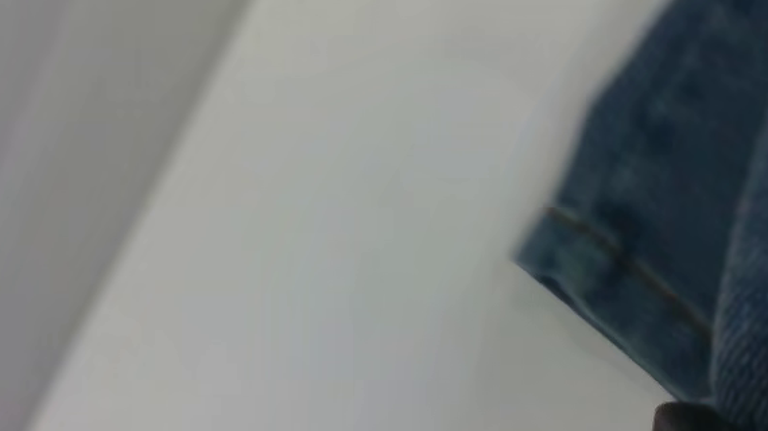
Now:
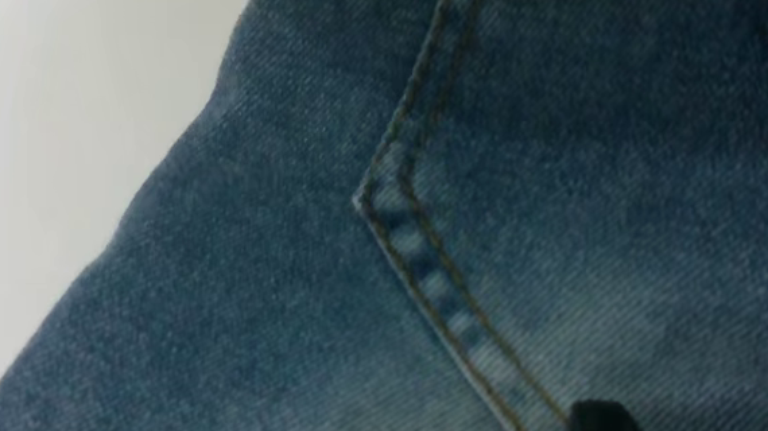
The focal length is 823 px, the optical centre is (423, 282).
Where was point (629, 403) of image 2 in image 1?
moved
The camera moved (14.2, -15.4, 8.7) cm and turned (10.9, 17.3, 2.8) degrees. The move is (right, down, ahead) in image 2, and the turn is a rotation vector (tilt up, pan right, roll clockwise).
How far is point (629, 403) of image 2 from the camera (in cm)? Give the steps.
Same point in image 1: it moved, so can't triangulate
Depth by eye ≈ 11.9 cm
